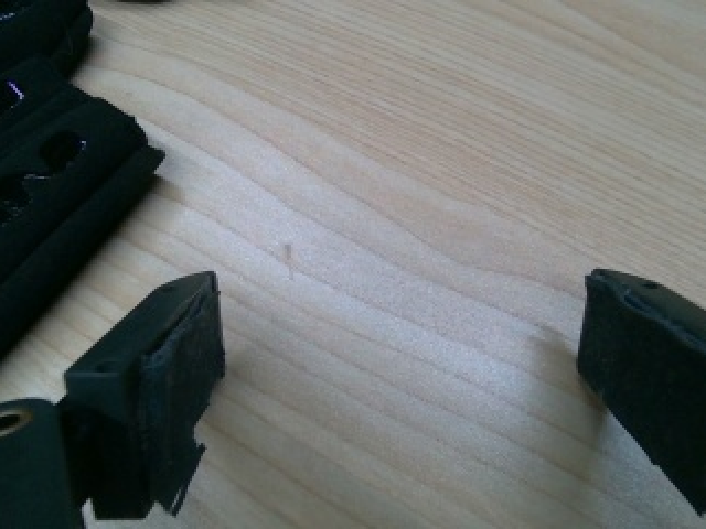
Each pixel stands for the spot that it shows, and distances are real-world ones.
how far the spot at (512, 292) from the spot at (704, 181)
6.7cm
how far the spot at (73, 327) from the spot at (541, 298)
10.7cm
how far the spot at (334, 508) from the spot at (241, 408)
2.7cm
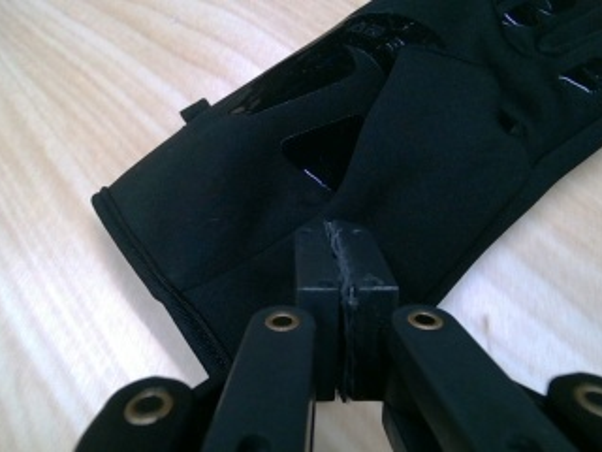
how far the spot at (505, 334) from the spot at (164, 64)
15.3cm
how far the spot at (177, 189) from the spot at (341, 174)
4.6cm
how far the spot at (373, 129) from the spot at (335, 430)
8.3cm
